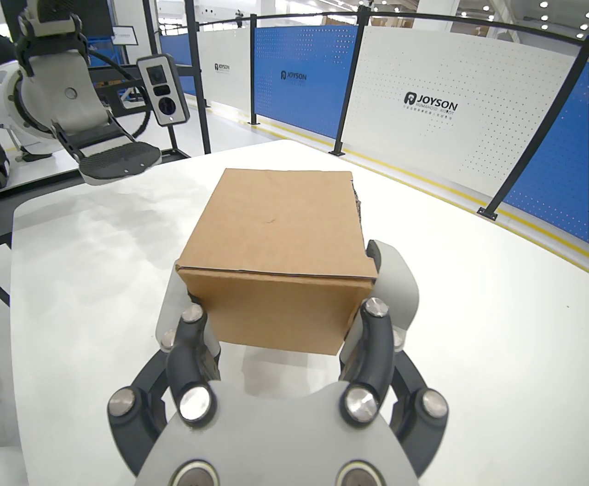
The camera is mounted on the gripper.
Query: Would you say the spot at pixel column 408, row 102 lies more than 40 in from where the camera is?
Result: Yep.
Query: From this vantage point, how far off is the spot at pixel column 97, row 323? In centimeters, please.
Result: 18.8
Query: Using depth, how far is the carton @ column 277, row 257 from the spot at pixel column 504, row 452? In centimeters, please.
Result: 21.5
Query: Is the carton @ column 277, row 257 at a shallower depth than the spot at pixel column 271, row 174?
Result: Yep.
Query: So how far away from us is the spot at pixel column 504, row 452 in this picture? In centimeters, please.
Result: 13.5
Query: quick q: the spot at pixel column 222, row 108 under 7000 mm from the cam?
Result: Yep.
